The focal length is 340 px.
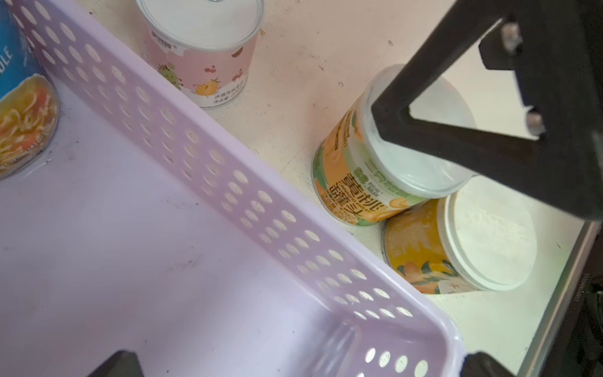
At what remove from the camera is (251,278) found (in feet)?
0.705

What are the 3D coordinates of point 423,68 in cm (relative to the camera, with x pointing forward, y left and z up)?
(11.9, -4.3, 4.0)

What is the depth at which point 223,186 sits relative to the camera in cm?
18.3

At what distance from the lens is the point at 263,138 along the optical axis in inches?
9.75

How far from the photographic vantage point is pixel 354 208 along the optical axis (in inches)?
8.73

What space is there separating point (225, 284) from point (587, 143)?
184 mm

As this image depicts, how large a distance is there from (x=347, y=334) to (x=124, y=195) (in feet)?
0.533

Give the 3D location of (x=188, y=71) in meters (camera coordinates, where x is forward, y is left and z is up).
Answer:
(0.202, 0.068, 0.066)

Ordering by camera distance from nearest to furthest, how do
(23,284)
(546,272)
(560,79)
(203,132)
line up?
(560,79) < (203,132) < (23,284) < (546,272)

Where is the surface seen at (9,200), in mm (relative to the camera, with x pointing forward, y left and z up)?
(186, 161, -6)

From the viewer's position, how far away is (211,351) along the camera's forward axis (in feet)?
0.645

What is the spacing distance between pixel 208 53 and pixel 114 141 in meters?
0.082

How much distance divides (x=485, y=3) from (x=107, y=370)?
0.133 m

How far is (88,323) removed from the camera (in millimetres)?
182

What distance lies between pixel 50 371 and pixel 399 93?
20.8cm

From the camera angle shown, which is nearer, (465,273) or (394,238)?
(465,273)

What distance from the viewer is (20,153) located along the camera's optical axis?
179mm

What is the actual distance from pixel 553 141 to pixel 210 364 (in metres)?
0.190

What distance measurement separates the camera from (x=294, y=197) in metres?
0.154

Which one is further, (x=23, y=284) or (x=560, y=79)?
(x=23, y=284)

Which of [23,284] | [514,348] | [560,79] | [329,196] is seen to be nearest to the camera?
[560,79]

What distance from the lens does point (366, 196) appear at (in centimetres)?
20.4

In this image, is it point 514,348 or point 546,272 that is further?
point 546,272
